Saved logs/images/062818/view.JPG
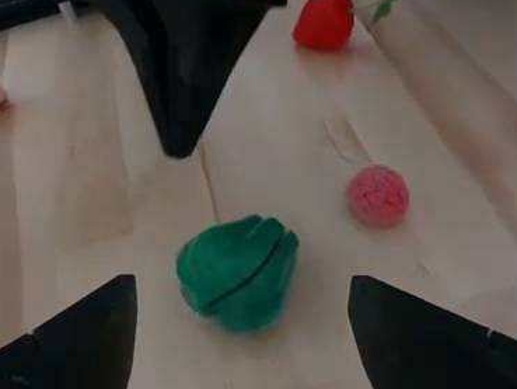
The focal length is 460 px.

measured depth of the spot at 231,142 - 0.281 metres
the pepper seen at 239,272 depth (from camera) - 0.183 metres
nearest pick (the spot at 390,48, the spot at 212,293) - The spot at 212,293
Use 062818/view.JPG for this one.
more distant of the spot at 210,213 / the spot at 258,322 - The spot at 210,213
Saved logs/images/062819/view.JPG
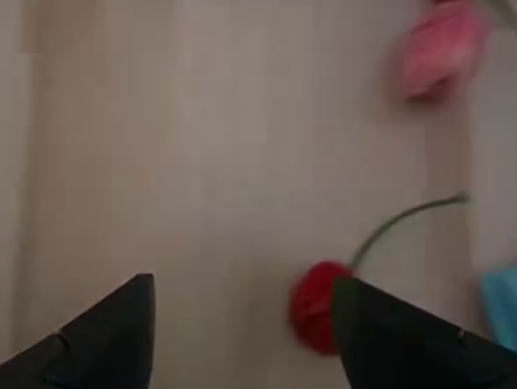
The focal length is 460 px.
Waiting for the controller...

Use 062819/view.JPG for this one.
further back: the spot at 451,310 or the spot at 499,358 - The spot at 451,310
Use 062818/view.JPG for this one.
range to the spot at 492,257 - 0.219 metres
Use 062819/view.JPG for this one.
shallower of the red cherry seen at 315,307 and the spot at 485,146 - The red cherry seen at 315,307
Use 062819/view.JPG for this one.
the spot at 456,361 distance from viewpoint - 0.067 metres
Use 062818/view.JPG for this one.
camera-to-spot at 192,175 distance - 0.266 metres
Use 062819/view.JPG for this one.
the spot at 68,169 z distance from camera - 0.130 metres
